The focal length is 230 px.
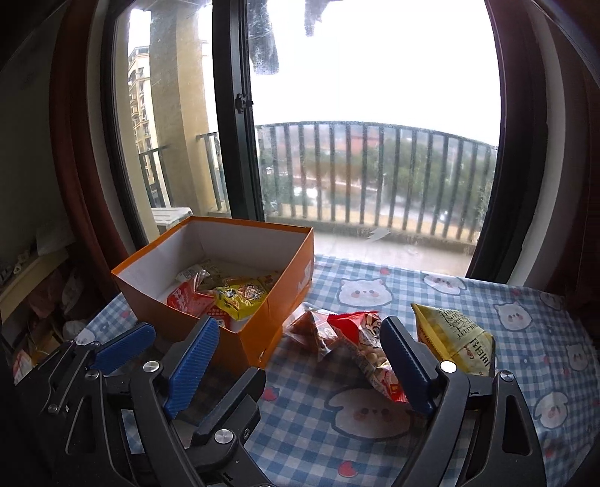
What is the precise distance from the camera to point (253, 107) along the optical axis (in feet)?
1.86

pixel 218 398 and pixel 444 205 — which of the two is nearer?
pixel 218 398

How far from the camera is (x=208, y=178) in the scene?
2.40 metres

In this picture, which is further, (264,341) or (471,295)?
(471,295)

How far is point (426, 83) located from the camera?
0.38 meters

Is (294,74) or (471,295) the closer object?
(471,295)

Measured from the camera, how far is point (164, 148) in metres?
2.07

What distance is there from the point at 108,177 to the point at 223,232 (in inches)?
39.18

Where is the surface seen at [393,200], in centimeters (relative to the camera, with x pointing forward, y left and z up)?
(59.0, -26.1, 15.7)

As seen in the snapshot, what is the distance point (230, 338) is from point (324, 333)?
133mm

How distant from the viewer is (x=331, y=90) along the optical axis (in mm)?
477

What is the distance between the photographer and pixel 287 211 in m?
0.73

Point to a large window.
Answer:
[375,75]

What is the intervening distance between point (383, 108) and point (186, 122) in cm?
220.9

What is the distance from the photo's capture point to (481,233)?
51.1 centimetres

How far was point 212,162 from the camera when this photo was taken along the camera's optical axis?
2.31m

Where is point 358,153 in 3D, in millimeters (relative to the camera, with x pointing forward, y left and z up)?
(554, -158, 275)

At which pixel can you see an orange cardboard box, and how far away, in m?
[255, 330], 0.236 m

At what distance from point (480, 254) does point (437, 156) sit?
30.8 centimetres
